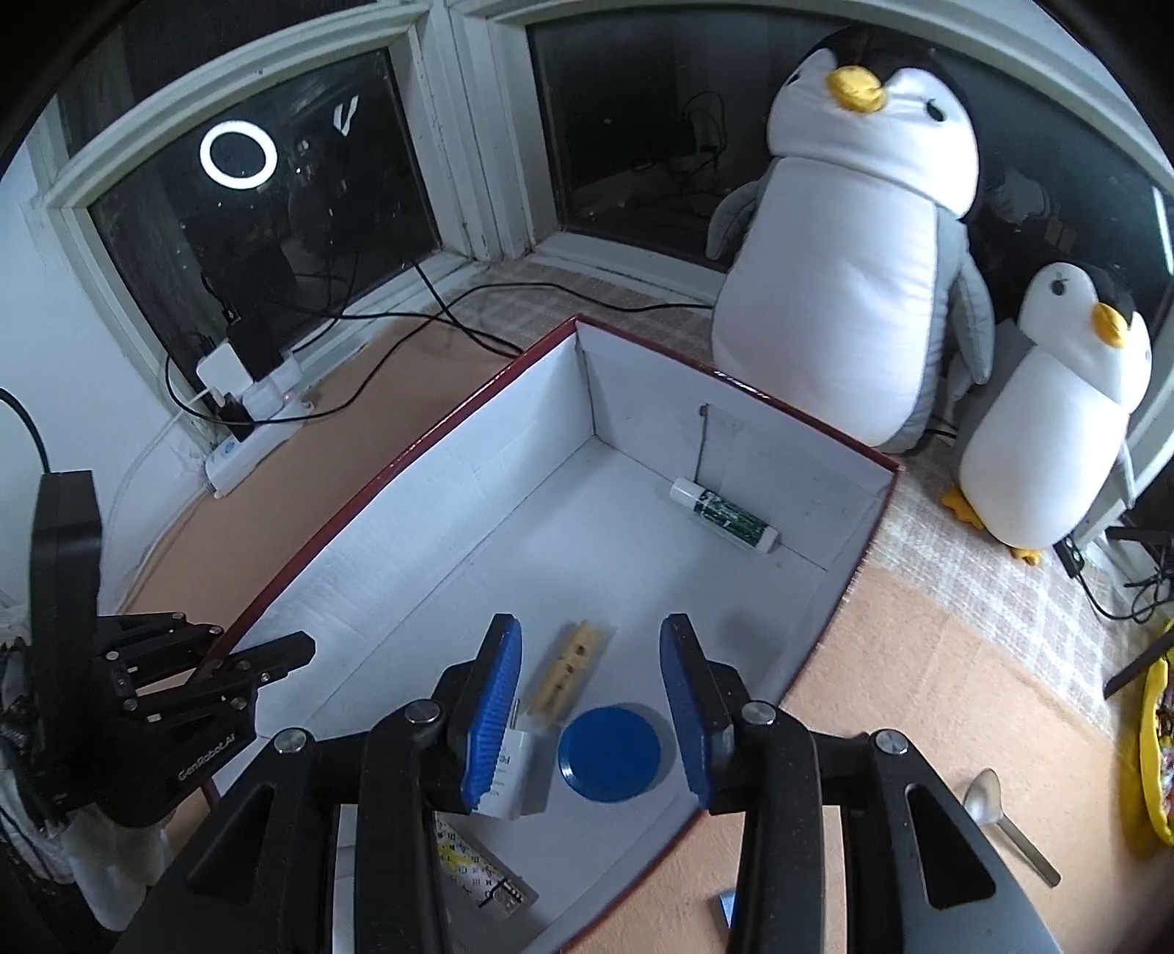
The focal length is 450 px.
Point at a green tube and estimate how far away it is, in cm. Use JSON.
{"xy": [727, 514], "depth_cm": 26.3}
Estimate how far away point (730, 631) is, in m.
0.239
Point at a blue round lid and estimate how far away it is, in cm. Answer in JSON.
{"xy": [610, 753], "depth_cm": 19.9}
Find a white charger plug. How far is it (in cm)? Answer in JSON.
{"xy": [514, 778], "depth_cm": 18.6}
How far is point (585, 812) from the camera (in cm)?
19.3
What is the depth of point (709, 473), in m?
0.266
